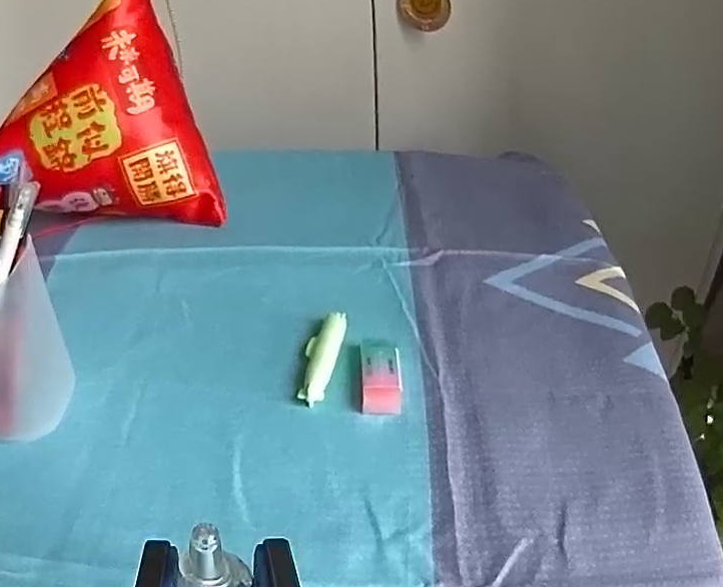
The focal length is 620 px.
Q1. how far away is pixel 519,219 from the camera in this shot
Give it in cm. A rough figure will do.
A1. 47 cm.

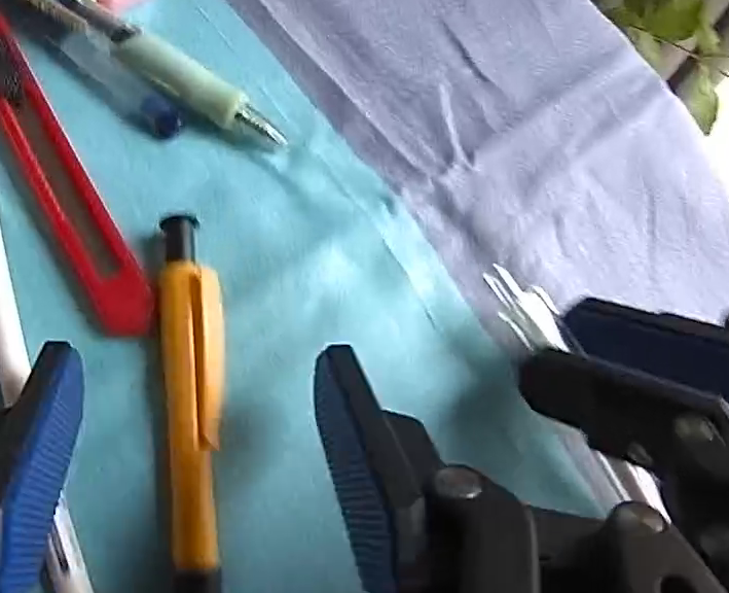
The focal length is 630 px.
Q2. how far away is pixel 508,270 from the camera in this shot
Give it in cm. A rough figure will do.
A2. 17 cm.

